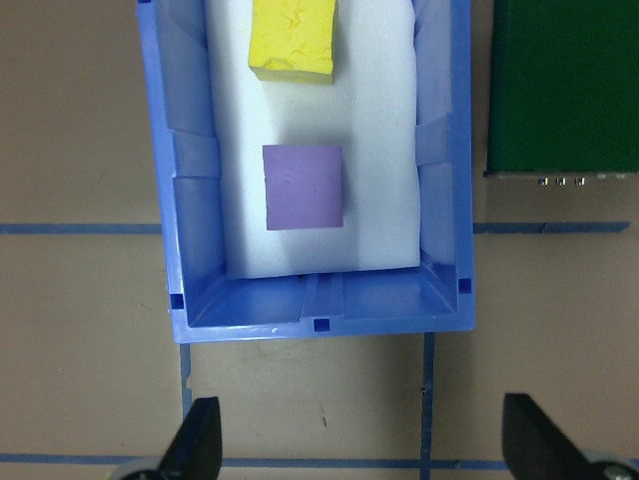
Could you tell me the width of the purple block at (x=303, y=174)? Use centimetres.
Probably around 5.5 cm.
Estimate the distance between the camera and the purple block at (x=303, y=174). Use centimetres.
I'd say 33.7 cm.
